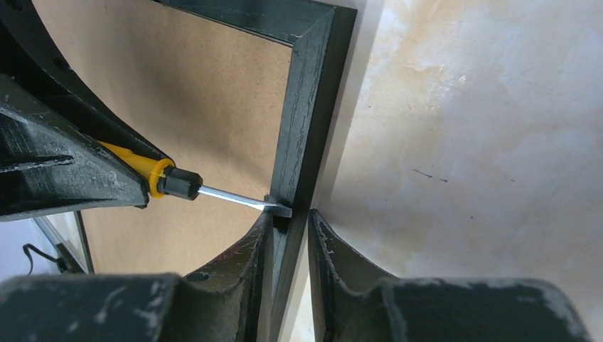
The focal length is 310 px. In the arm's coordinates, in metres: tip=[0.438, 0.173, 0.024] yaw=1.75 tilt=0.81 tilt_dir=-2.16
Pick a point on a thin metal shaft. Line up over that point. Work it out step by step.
Thin metal shaft: pixel (277, 209)
Going straight down, the gripper lands at: (293, 215)
Error right in the picture ≈ -0.002 m
Error up in the picture ≈ 0.006 m
Picture right, in the arm's axes = (cos(yaw), sin(yaw)) = (cos(1.75), sin(1.75)) = (-0.178, 0.984)
Picture up, in the arm's axes = (-sin(yaw), cos(yaw)) = (-0.984, -0.178)
Move = error right × picture right + error up × picture up = -0.002 × (-0.178, 0.984) + 0.006 × (-0.984, -0.178) = (-0.006, -0.003) m
New position = tip + move = (0.438, 0.173) + (-0.006, -0.003) = (0.432, 0.170) m
Length of the move = √((-0.006)² + (-0.003)²) = 0.007 m
Lined up before the move (within 0.02 m)? 0.007 < 0.02, so yes
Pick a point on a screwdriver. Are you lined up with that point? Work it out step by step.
Screwdriver: pixel (176, 182)
Going straight down, the gripper lands at: (293, 215)
Error right in the picture ≈ -0.040 m
Error up in the picture ≈ 0.018 m
Picture right, in the arm's axes = (cos(yaw), sin(yaw)) = (cos(1.75), sin(1.75)) = (-0.178, 0.984)
Picture up, in the arm's axes = (-sin(yaw), cos(yaw)) = (-0.984, -0.178)
Move = error right × picture right + error up × picture up = -0.040 × (-0.178, 0.984) + 0.018 × (-0.984, -0.178) = (-0.011, -0.043) m
New position = tip + move = (0.438, 0.173) + (-0.011, -0.043) = (0.427, 0.130) m
Length of the move = √((-0.011)² + (-0.043)²) = 0.044 m
Lined up (within 0.02 m)? 0.044 ≥ 0.02, so no
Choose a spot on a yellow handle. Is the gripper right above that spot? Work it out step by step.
Yellow handle: pixel (149, 167)
Going straight down, the gripper lands at: (293, 215)
Error right in the picture ≈ -0.050 m
Error up in the picture ≈ 0.024 m
Picture right, in the arm's axes = (cos(yaw), sin(yaw)) = (cos(1.75), sin(1.75)) = (-0.178, 0.984)
Picture up, in the arm's axes = (-sin(yaw), cos(yaw)) = (-0.984, -0.178)
Move = error right × picture right + error up × picture up = -0.050 × (-0.178, 0.984) + 0.024 × (-0.984, -0.178) = (-0.015, -0.053) m
New position = tip + move = (0.438, 0.173) + (-0.015, -0.053) = (0.423, 0.120) m
Length of the move = √((-0.015)² + (-0.053)²) = 0.055 m
Lined up (within 0.02 m)? 0.055 ≥ 0.02, so no
